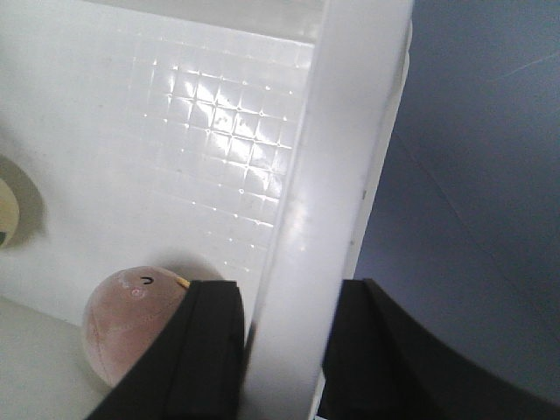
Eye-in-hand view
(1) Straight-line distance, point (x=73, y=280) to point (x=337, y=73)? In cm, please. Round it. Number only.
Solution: 35
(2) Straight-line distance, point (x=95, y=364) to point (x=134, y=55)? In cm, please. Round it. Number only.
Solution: 22
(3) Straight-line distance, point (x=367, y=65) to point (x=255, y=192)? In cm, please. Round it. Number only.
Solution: 24
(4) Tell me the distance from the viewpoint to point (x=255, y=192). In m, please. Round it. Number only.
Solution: 0.32
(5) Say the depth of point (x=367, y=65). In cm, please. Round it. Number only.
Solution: 8
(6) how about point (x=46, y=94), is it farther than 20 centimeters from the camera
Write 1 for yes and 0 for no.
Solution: 1
